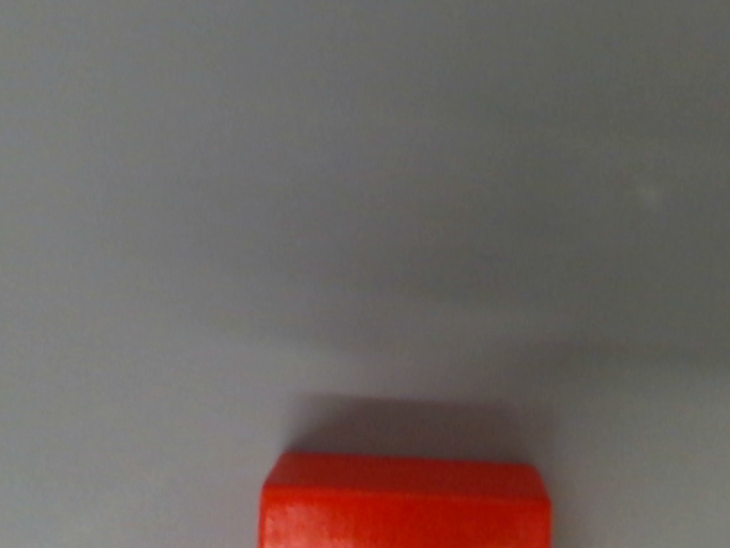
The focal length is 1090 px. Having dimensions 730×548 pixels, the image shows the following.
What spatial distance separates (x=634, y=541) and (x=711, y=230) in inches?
2.10

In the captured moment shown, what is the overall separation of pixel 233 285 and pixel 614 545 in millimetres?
77

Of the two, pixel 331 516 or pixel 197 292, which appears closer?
pixel 331 516

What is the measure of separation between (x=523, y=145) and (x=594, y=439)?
50mm

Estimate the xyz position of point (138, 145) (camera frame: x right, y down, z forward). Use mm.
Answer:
(-38, -22, 184)

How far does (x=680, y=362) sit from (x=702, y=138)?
3.7 cm

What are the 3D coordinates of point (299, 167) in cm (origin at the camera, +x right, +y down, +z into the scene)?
(-1.1, -1.8, 18.3)

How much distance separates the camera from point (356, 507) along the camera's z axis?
16.5 centimetres

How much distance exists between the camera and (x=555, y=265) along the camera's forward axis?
0.597ft

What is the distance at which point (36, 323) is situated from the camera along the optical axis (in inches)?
7.39

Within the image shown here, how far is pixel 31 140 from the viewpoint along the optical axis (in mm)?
185

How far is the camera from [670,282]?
18.1cm

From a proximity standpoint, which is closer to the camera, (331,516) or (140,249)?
(331,516)

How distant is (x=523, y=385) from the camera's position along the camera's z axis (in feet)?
0.60

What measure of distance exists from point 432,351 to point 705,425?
4.7 cm

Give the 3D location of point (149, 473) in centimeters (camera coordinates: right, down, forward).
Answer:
(-3.7, 3.4, 18.9)

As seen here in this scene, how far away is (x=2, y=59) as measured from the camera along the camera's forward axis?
18.4 centimetres

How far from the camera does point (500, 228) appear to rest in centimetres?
18.2

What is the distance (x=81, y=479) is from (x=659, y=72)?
119mm

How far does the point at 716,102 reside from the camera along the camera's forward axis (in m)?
0.18
